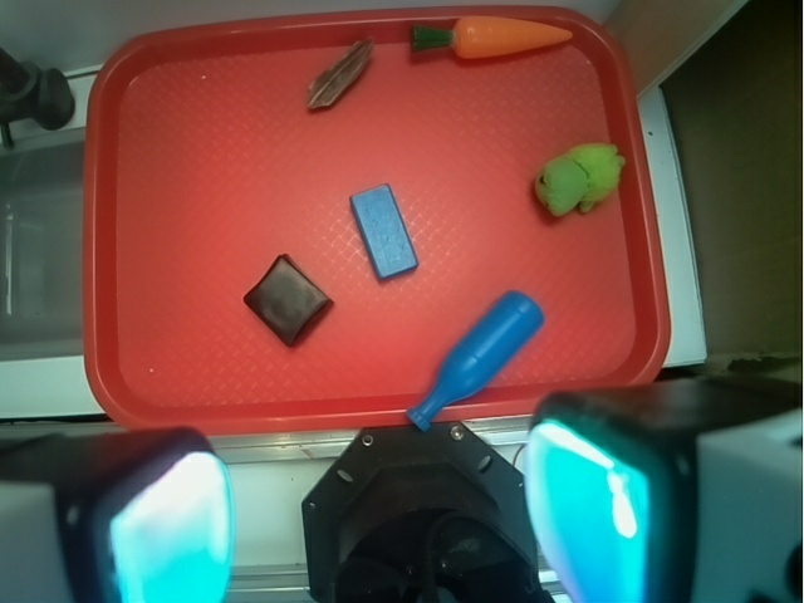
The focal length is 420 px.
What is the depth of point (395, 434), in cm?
30.0
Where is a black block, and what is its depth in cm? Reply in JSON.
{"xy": [288, 299], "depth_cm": 31.2}
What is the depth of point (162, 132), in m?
0.338
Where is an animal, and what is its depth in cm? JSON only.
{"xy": [578, 179], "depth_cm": 31.2}
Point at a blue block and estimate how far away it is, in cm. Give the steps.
Position in the image: (383, 230)
Opposite edges: (368, 191), (398, 272)
Span in pixels = sqrt((398 - 368)^2 + (272 - 191)^2) = 86 px
Real span: about 6.8 cm
Distance from the camera = focal length * real span / span in pixels = 420 * 6.8 / 86 = 33.2 cm
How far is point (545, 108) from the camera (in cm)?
34.3
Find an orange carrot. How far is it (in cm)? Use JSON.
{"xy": [503, 37], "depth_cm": 32.5}
